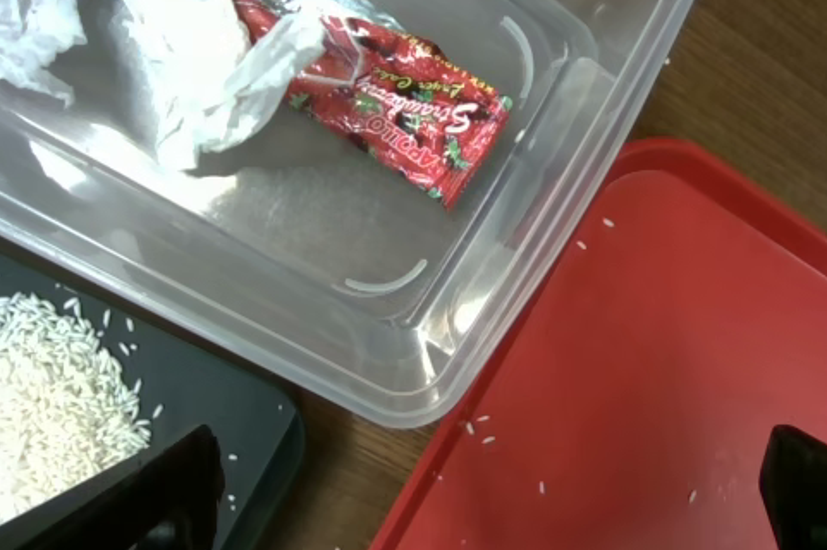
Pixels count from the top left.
**Question:** What does the red wrapper at (382, 90) measure across?
**Answer:** around 54 millimeters

**Question:** I'd like the distance from the camera to the black tray at (207, 392).
**Answer:** around 251 millimeters

**Question:** Tell me how far it is between the rice at (42, 408) and the red wrapper at (382, 90).
**Answer:** around 201 millimeters

**Question:** The length of the red wrapper at (382, 90) is what?
**Answer:** around 79 millimeters

